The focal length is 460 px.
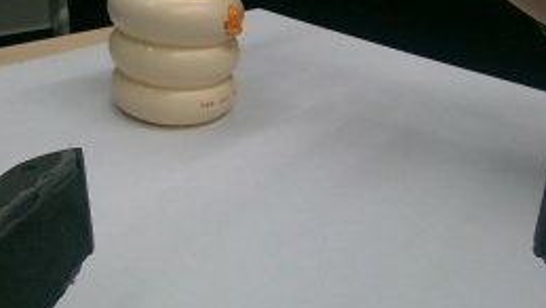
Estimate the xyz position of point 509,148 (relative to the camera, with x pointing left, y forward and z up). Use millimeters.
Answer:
(-213, 412, 5)

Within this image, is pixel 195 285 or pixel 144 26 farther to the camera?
pixel 144 26

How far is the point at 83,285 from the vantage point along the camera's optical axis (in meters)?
0.219

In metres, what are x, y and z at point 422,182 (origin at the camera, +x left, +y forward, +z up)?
(-0.112, 0.343, -0.021)

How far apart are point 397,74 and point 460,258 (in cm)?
30.9

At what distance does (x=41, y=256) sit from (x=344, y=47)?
1.876 feet

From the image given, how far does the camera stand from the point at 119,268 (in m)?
0.232

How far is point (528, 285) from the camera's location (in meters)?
0.264

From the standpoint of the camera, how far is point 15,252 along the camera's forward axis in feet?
0.212

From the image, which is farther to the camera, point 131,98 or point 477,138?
point 477,138

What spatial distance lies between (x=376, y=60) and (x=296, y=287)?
1.325 ft

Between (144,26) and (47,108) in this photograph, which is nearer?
(144,26)

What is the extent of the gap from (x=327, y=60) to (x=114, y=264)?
38.8 centimetres

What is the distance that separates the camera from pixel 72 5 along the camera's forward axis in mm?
2088

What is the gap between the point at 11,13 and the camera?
1.698 meters

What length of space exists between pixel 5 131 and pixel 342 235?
0.245 m

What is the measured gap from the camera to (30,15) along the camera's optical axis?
5.756 ft

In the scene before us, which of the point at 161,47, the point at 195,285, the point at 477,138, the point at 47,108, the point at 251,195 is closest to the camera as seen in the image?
the point at 195,285

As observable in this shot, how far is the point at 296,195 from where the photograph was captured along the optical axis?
307 mm

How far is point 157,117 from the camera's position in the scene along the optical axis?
1.145ft

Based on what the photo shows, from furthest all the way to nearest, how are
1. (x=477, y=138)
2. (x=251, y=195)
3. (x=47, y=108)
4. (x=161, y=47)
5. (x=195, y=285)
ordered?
(x=477, y=138) > (x=47, y=108) > (x=161, y=47) > (x=251, y=195) > (x=195, y=285)

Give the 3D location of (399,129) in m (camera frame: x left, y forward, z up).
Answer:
(-0.115, 0.415, 0.022)

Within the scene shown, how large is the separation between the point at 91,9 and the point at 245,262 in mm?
2259
